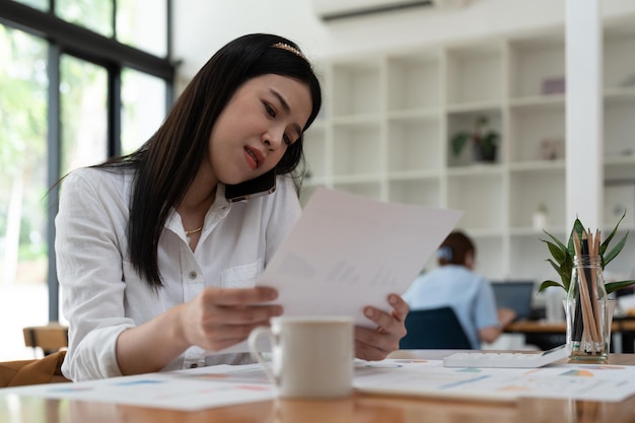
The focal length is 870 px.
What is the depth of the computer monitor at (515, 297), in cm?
548.4
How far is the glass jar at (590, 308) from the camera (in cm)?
154.6
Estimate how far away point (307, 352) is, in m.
0.925
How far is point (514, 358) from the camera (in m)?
1.285
